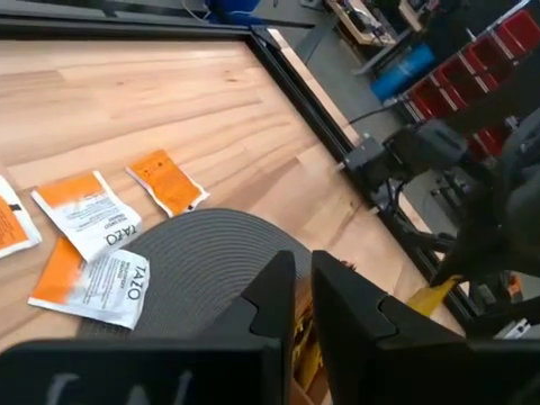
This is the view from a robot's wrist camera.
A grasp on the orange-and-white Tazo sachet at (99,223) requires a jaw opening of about 0.078 m.
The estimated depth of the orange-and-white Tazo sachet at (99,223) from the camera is 0.315 m.
